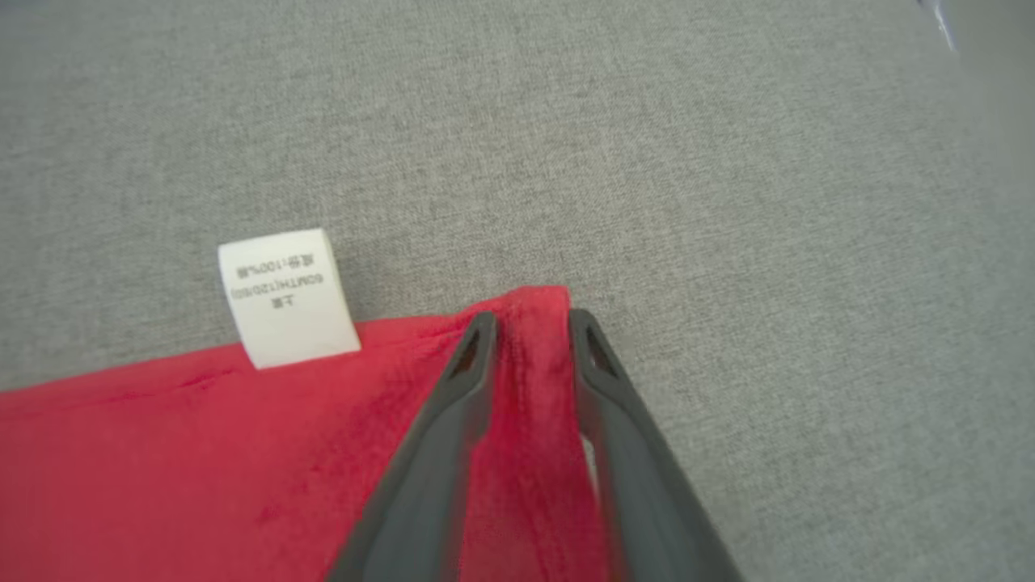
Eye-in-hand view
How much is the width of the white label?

2.6 centimeters

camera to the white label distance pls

8.9 centimeters

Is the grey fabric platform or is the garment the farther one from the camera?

the grey fabric platform

